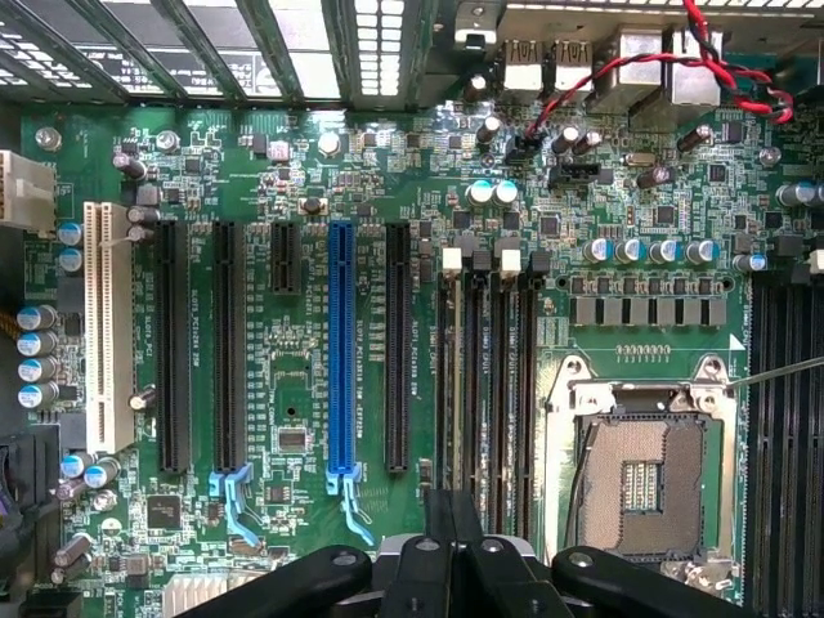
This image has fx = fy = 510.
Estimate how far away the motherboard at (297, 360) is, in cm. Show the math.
Real size ≈ 27.3 cm
Edge pixels: (24, 364), (748, 354)
Apparent size = √((748 − 24)² + (364 − 354)²) = 724 px
Depth = focal length × real size / apparent size = 510 × 27.3 / 724 = 19.2 cm
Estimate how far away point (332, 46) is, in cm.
14.3
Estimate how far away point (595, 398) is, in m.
0.196
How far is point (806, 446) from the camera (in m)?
0.202
